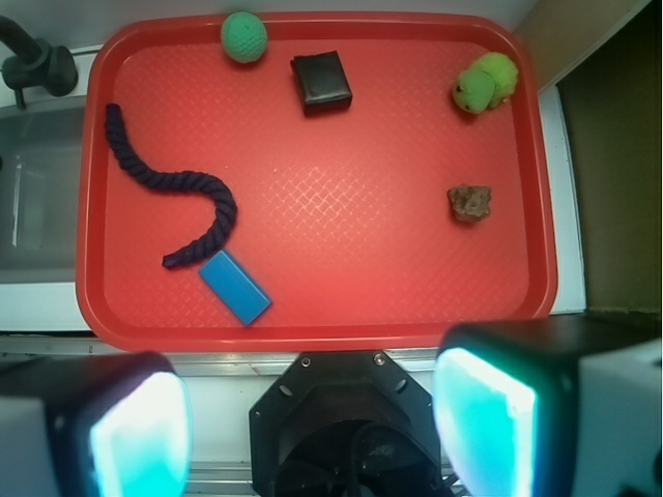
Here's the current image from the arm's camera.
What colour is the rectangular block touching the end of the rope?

The rectangular block is blue.

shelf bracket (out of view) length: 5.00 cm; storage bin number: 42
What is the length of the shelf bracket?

The shelf bracket is 5.00 cm long.

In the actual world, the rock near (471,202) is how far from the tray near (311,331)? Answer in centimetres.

17.3 centimeters

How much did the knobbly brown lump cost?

Can't tell from the photo.

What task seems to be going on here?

The gripper seems to be positioned to pick up or move the small objects laid out in front of it.

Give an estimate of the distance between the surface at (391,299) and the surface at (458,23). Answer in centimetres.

26.6 centimeters

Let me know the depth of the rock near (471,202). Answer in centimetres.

28.3 centimeters

